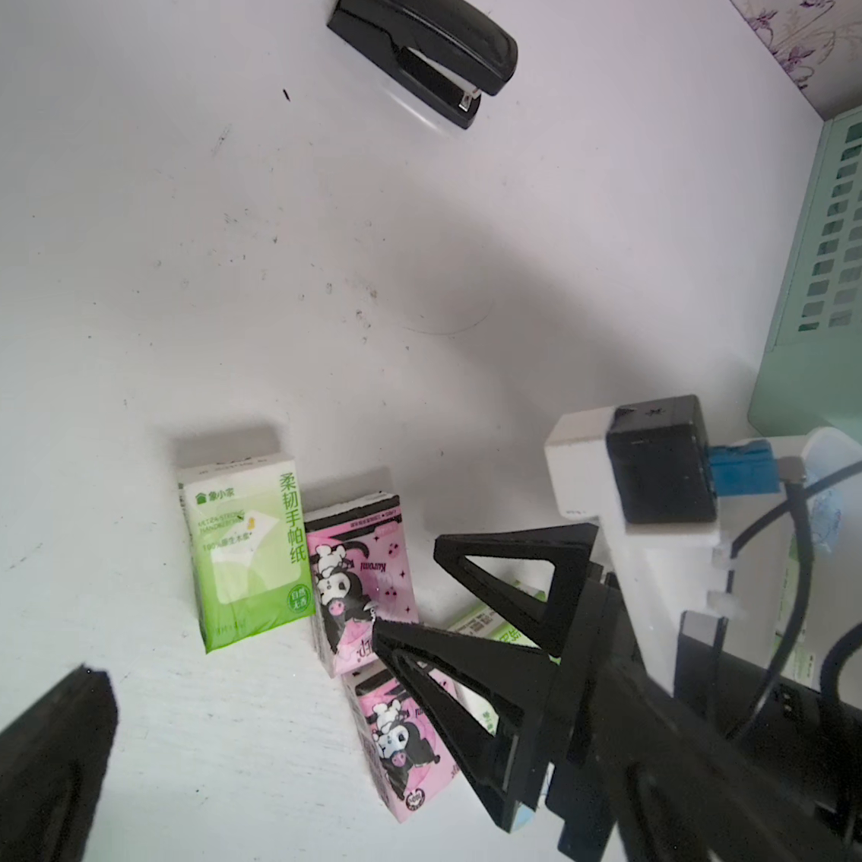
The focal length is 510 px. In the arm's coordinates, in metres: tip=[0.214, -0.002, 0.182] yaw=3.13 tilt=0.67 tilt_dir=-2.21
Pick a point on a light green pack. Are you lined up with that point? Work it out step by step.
Light green pack: pixel (242, 499)
Where the gripper would land if lowered straight down: (218, 540)
Offset right in the picture ~ 0.011 m
Offset up in the picture ~ 0.017 m
Picture right, in the arm's axes = (cos(yaw), sin(yaw)) = (cos(3.13), sin(3.13)) = (-1.000, 0.012)
Picture up, in the arm's axes = (-sin(yaw), cos(yaw)) = (-0.012, -1.000)
Move = offset right * picture right + offset up * picture up = 0.011 * (-1.000, 0.012) + 0.017 * (-0.012, -1.000) = (-0.011, -0.017) m
Target = tip + move = (0.214, -0.002) + (-0.011, -0.017) = (0.203, -0.019) m
Length of the move = sqrt((-0.011)**2 + (-0.017)**2) = 0.02025 m
Lined up (within 0.02 m)? 0.02025 >= 0.02, so no
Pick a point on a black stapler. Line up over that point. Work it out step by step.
Black stapler: pixel (409, 23)
Where the gripper would land if lowered straight down: (218, 540)
Offset right in the picture ~ 0.095 m
Offset up in the picture ~ 0.249 m
Picture right, in the arm's axes = (cos(yaw), sin(yaw)) = (cos(3.13), sin(3.13)) = (-1.000, 0.012)
Picture up, in the arm's axes = (-sin(yaw), cos(yaw)) = (-0.012, -1.000)
Move = offset right * picture right + offset up * picture up = 0.095 * (-1.000, 0.012) + 0.249 * (-0.012, -1.000) = (-0.098, -0.248) m
Target = tip + move = (0.214, -0.002) + (-0.098, -0.248) = (0.116, -0.250) m
Length of the move = sqrt((-0.098)**2 + (-0.248)**2) = 0.267 m
Lined up before moving (within 0.02 m)? 0.267 >= 0.02, so no
